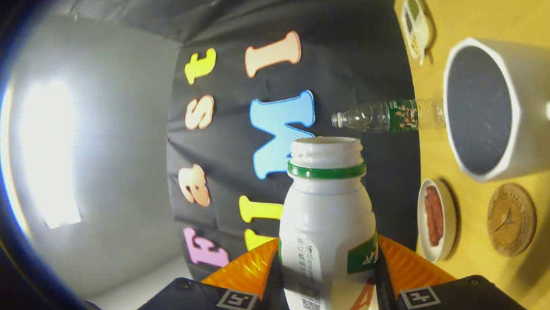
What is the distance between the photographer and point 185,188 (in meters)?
1.17

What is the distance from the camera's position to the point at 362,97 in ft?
2.24

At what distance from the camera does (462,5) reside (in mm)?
149

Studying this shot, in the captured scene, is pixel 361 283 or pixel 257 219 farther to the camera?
pixel 257 219

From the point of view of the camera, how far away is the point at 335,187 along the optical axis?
9.4 cm

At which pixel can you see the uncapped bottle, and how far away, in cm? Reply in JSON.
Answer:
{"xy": [326, 235], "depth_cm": 9.0}

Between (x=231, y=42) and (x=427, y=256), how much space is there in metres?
1.22

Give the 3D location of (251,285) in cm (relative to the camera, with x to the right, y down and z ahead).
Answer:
(-1.5, 6.6, 8.4)

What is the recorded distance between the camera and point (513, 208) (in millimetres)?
102

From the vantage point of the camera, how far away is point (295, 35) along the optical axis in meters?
0.80

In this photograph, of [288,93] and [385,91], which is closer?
[385,91]

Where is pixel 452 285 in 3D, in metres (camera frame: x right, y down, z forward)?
(0.062, 0.061, 0.050)

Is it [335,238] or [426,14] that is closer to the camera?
[335,238]

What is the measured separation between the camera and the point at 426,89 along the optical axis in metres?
0.41

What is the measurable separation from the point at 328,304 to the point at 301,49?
0.91 metres

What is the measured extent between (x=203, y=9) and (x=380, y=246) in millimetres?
1199

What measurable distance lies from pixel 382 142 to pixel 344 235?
639 millimetres

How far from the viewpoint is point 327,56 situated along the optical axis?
74.1 centimetres

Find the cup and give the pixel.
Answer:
(501, 113)
